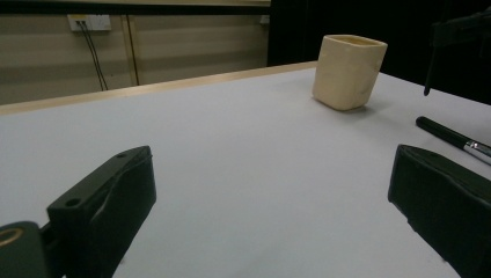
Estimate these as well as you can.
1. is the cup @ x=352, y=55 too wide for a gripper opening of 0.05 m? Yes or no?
yes
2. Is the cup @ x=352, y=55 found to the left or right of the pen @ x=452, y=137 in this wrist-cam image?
left
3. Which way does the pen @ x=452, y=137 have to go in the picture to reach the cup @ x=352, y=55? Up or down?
up
